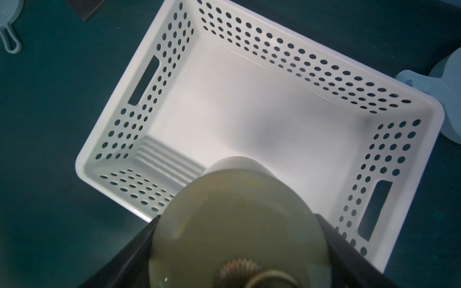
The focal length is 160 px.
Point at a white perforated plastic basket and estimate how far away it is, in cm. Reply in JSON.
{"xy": [250, 91], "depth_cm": 26.4}
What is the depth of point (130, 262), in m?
0.06
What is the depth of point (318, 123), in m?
0.26
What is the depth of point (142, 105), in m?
0.22
